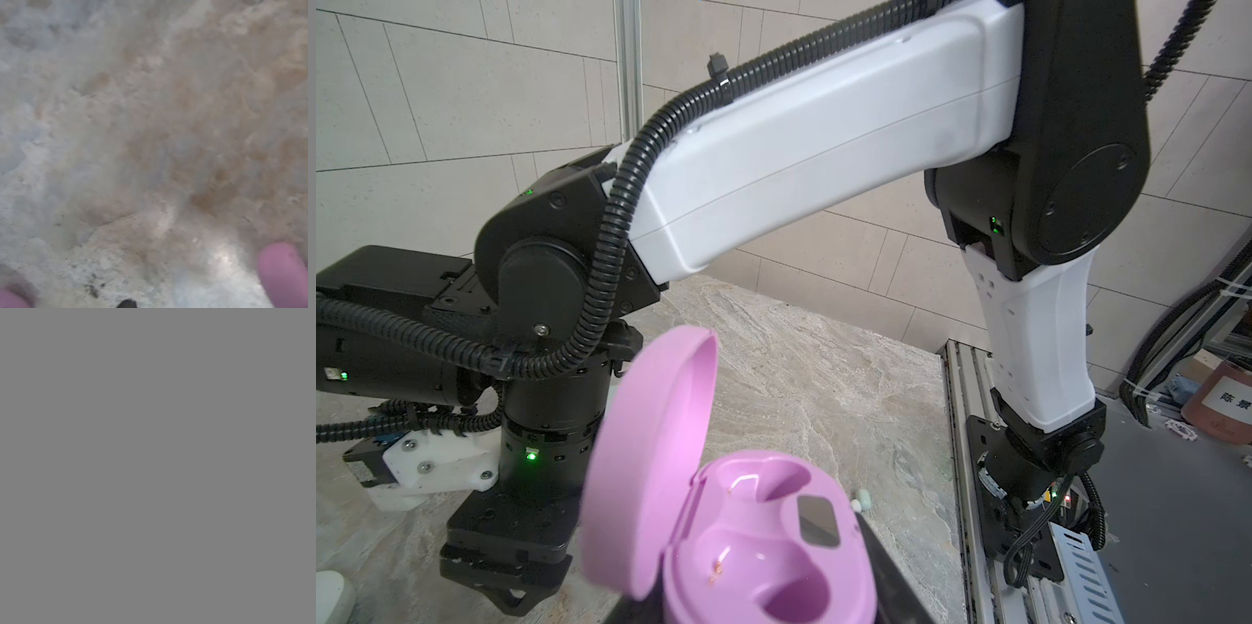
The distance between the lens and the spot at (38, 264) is 130 millimetres.
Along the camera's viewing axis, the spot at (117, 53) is 92 millimetres out.
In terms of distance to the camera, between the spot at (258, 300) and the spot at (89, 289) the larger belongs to the spot at (89, 289).
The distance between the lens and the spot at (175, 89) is 87 millimetres.
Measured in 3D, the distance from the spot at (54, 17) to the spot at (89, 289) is 96 millimetres.
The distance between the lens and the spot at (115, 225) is 110 millimetres.
